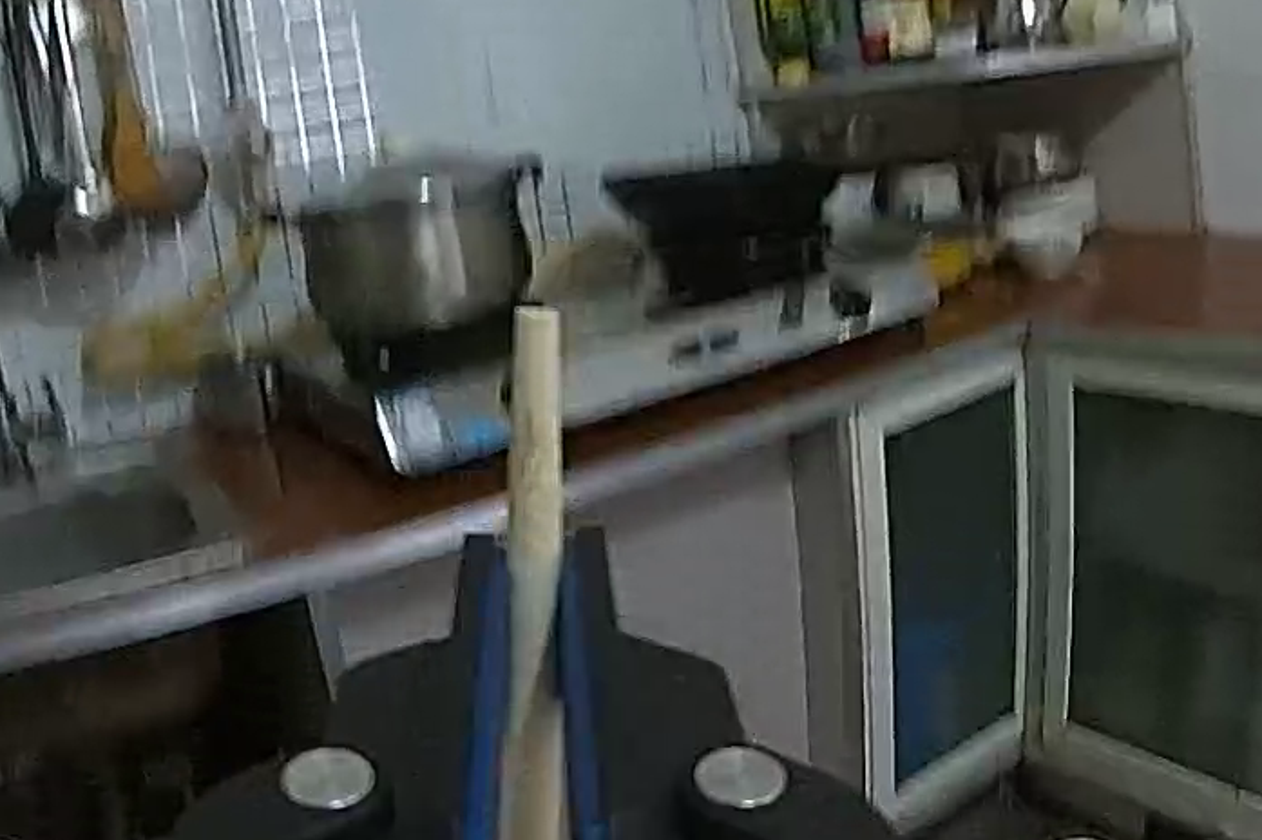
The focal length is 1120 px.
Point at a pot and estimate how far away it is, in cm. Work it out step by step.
Location: (415, 247)
Edge pixels: (304, 264), (527, 236)
Apparent size = √((527 - 304)² + (264 - 236)²) = 225 px
True size ≈ 23.6 cm
Distance from the camera = focal length × true size / apparent size = 1120 × 23.6 / 225 = 117.5 cm
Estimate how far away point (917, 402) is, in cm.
120.4
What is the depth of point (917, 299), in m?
1.279
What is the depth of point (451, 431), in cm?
101.1
